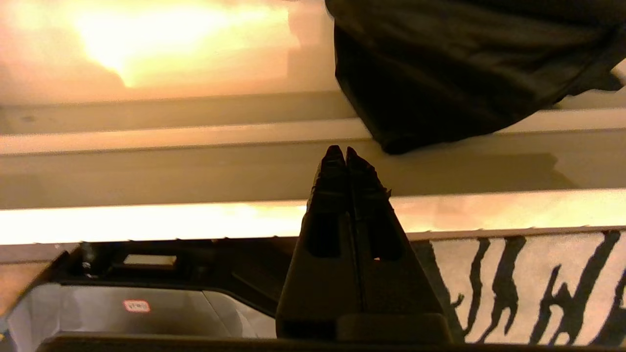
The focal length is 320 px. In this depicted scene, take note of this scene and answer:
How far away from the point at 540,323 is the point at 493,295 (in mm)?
159

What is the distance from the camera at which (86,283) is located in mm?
401

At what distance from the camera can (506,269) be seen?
0.666m

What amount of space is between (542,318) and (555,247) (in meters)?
0.212

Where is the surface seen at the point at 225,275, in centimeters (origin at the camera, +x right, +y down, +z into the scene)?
(-11.5, 12.9, 41.4)

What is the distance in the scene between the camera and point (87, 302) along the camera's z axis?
0.407 m

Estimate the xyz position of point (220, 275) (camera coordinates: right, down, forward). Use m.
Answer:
(-0.121, 0.129, 0.413)

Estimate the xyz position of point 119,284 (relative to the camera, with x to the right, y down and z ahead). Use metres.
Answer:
(-0.247, 0.137, 0.400)

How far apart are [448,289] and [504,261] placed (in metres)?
0.132

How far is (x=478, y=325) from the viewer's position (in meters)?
0.747

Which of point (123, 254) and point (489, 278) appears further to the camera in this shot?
point (489, 278)

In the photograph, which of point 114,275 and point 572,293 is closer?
point 114,275

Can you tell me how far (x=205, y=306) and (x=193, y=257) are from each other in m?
0.072

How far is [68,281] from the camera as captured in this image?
40.3cm

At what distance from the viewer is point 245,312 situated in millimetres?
404

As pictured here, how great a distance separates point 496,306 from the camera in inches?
28.20

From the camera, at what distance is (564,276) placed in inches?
26.30

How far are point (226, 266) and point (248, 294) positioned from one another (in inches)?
1.94

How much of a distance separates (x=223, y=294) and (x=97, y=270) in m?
0.174

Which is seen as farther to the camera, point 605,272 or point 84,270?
point 605,272

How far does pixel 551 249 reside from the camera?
2.093 ft
